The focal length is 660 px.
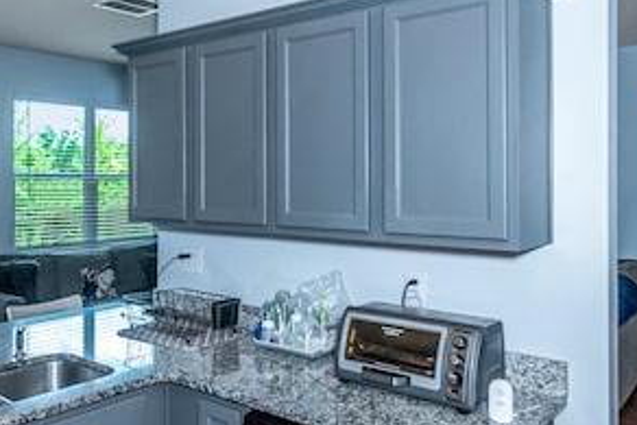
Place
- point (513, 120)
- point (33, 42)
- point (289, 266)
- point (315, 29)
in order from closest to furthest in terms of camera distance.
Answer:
point (513, 120) → point (315, 29) → point (289, 266) → point (33, 42)

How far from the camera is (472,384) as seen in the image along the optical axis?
192 cm

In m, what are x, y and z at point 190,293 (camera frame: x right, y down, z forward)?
(-0.61, 0.37, 3.05)

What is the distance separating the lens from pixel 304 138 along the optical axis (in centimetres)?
235

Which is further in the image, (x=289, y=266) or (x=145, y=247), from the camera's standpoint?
(x=145, y=247)

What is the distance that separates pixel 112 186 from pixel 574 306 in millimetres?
5482

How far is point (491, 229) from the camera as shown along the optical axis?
1.96 m

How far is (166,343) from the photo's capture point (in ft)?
8.48

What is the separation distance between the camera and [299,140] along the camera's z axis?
2.37 meters

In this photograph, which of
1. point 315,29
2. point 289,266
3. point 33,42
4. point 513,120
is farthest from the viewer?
point 33,42

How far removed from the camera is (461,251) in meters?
2.31

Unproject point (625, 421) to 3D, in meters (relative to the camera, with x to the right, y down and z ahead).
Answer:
(1.91, 1.31, 4.56)

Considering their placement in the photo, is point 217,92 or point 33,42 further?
point 33,42

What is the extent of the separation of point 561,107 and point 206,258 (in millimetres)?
1685

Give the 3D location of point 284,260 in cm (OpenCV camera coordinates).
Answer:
(-15, 20, 280)

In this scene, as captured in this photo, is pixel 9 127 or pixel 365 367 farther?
pixel 9 127

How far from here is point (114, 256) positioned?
18.7 feet

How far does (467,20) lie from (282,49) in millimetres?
711

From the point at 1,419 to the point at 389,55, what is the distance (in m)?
1.58

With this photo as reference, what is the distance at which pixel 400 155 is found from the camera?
2.13 metres

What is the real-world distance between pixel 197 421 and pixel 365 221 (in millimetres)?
877

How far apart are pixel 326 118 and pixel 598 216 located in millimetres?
897

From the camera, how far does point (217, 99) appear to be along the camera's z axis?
260cm
